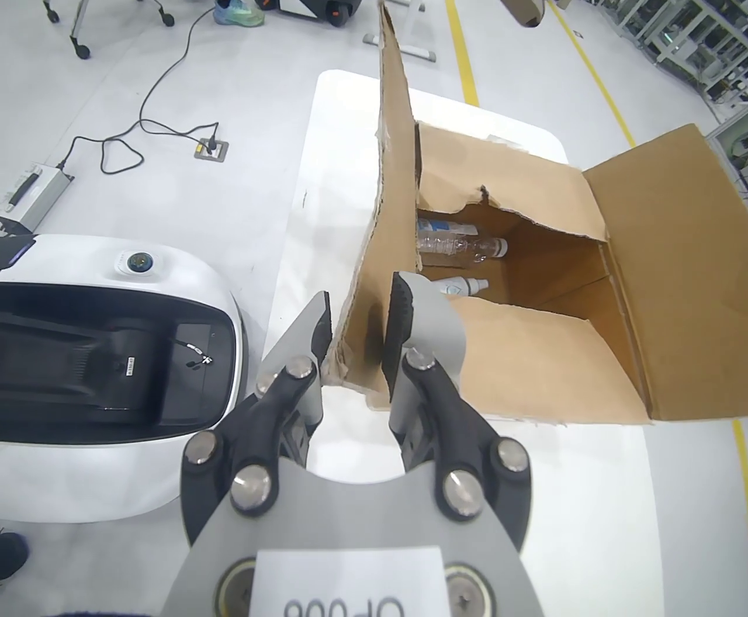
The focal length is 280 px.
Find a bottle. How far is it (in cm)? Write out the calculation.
Pixel: (445, 243)
Edge pixels: (460, 267), (463, 224)
Apparent span = √((463 - 460)² + (267 - 224)²) = 43 px
Real span ≈ 6.2 cm
Depth = focal length · real span / apparent span = 280 · 6.2 / 43 = 40.4 cm
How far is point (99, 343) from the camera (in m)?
0.600
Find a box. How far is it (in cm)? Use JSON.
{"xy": [614, 307], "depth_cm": 27.2}
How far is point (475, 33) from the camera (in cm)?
202.0
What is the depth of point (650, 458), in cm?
108.5
